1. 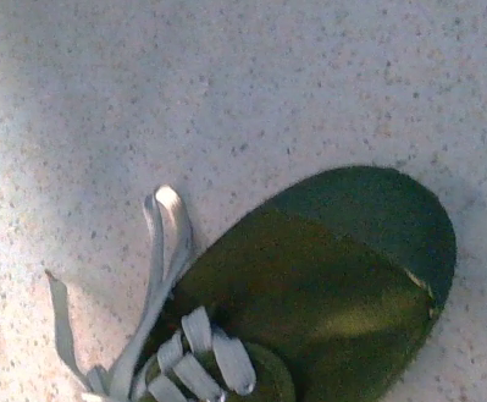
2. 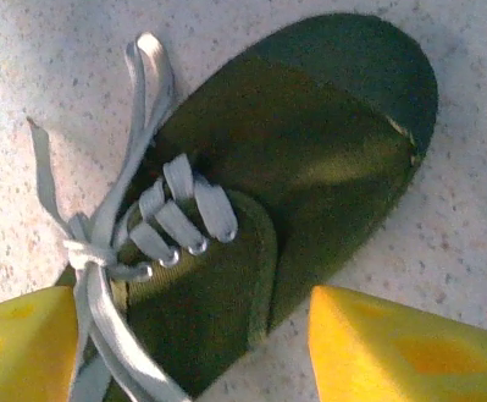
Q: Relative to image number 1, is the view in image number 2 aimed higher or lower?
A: lower
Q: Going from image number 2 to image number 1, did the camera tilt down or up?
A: up
